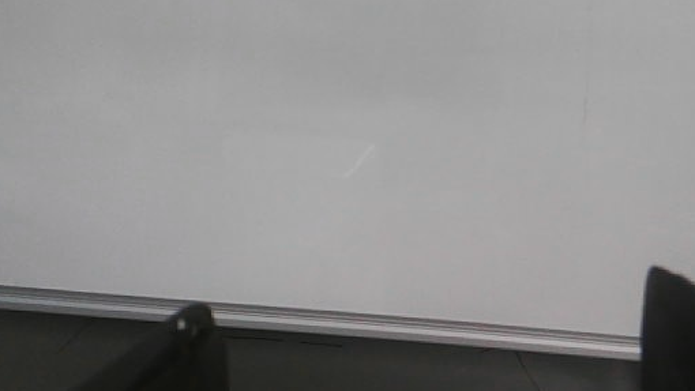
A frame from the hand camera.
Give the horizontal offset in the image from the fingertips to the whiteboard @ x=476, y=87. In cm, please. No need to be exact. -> 2 centimeters to the right, more or less.
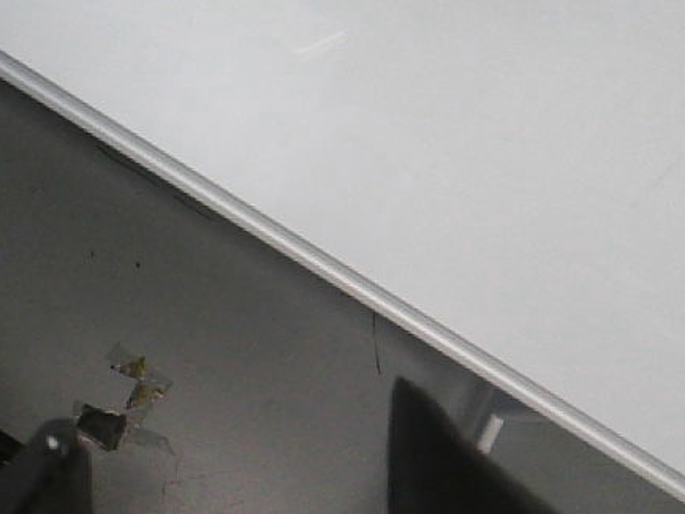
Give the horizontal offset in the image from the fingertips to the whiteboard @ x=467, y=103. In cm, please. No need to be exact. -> 10 centimeters to the right, more or less.
